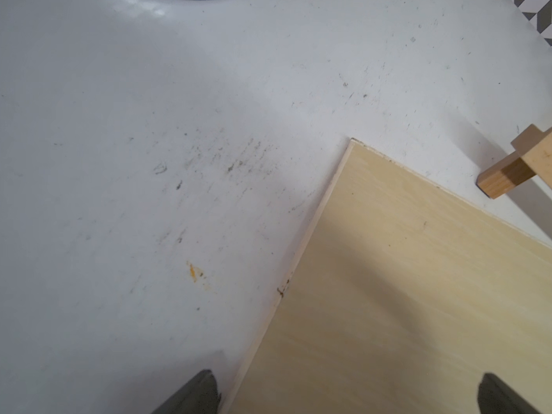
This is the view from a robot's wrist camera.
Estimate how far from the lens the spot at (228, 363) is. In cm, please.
I'd say 10.5 centimeters.
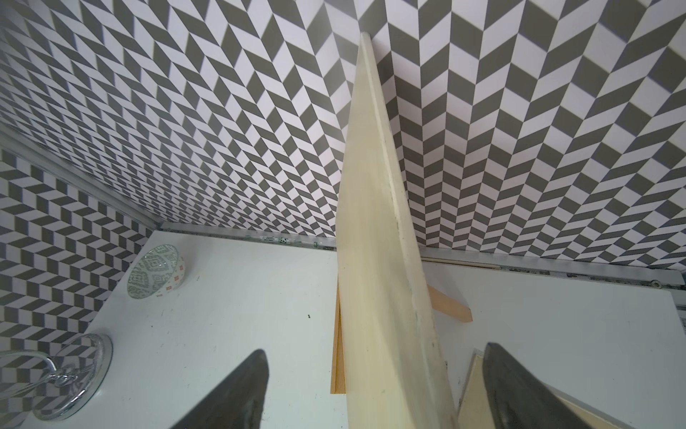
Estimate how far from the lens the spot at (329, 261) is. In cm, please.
I'd say 50.4 centimeters.
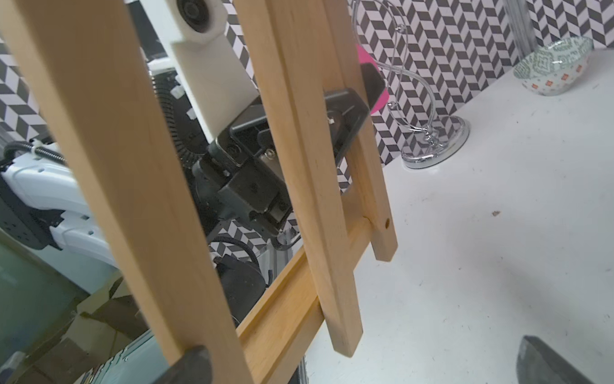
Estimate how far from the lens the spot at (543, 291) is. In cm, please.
I'd say 27.7 centimeters.
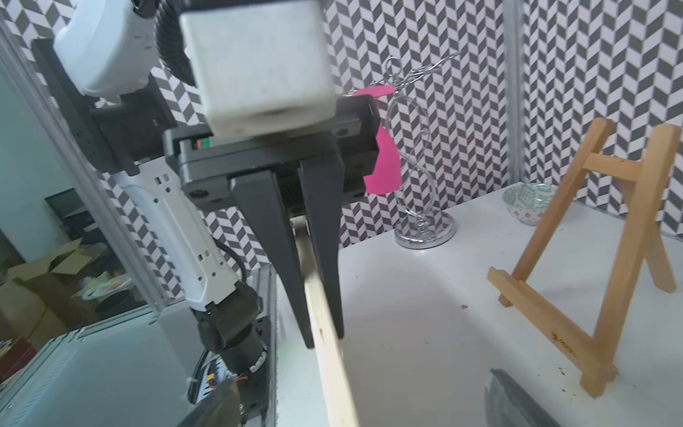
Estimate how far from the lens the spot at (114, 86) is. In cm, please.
I'd say 31.3 centimeters.
